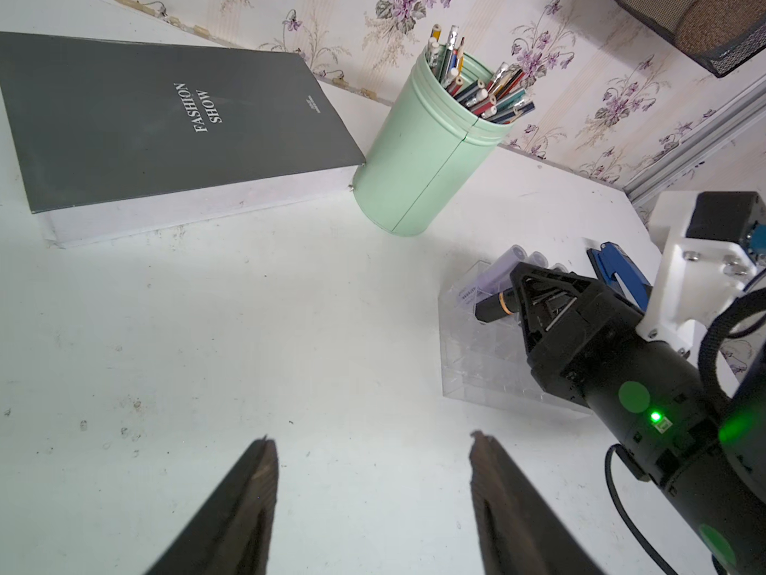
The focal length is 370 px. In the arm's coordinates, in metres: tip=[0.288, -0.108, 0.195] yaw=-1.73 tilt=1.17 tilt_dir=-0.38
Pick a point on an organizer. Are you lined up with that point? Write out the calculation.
Organizer: at (478, 371)
Going straight down, the gripper lands at: (239, 506)
Error right in the image ≈ 0.203 m
Error up in the image ≈ 0.107 m
Image right, in the arm's axes = (cos(yaw), sin(yaw)) = (cos(-1.73), sin(-1.73)) = (-0.159, -0.987)
Image up, in the arm's axes = (-sin(yaw), cos(yaw)) = (0.987, -0.159)
Move = error right × image right + error up × image up = 0.203 × (-0.159, -0.987) + 0.107 × (0.987, -0.159) = (0.073, -0.217) m
New position = tip + move = (0.288, -0.108) + (0.073, -0.217) = (0.361, -0.325) m
Distance to move = √(0.073² + (-0.217)²) = 0.229 m
Lined up (within 0.02 m)? 0.229 ≥ 0.02, so no
